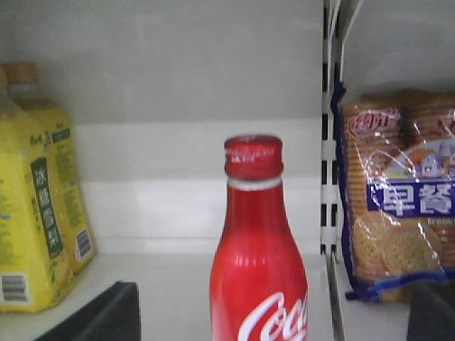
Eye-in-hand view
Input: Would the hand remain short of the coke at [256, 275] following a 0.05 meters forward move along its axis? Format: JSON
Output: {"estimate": true}
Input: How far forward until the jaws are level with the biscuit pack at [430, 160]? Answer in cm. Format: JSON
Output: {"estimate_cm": 26.0}
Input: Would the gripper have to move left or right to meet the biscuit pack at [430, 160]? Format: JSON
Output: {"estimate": "right"}
